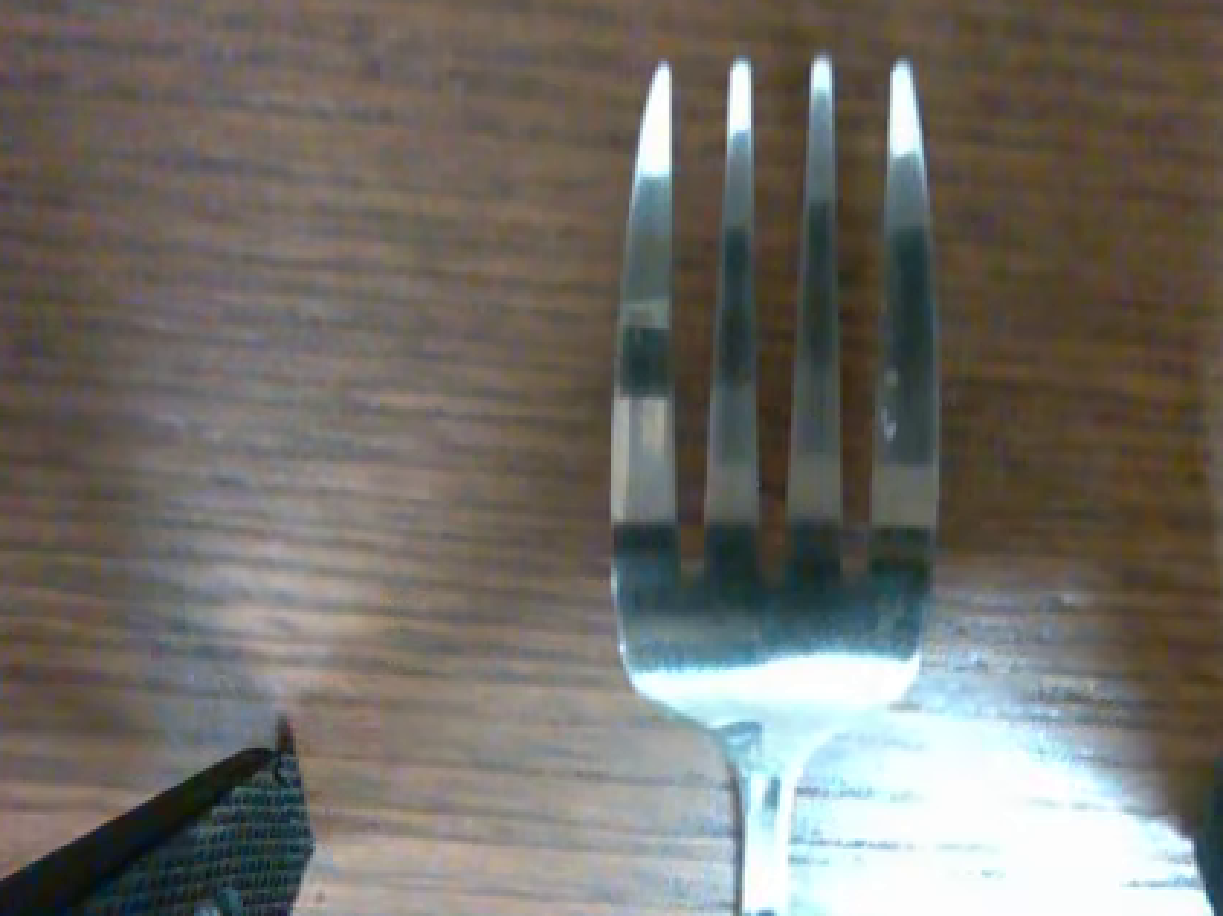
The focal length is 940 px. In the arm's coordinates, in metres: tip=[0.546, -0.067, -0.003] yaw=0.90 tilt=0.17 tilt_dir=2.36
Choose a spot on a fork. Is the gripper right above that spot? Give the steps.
Fork: pixel (772, 656)
Where the gripper would land: (740, 789)
Offset right in the image: about 0.003 m
Offset up in the image: about 0.017 m
Image right, in the arm's axes = (cos(yaw), sin(yaw)) = (cos(0.90), sin(0.90)) = (0.622, 0.783)
Image up, in the arm's axes = (-sin(yaw), cos(yaw)) = (-0.783, 0.622)
Move = offset right * image right + offset up * image up = 0.003 * (0.622, 0.783) + 0.017 * (-0.783, 0.622) = (-0.011, 0.013) m
New position = tip + move = (0.546, -0.067) + (-0.011, 0.013) = (0.535, -0.054) m
Distance to move = sqrt((-0.011)^2 + 0.013^2) = 0.017 m
Lined up (within 0.02 m)? 0.017 < 0.02, so yes
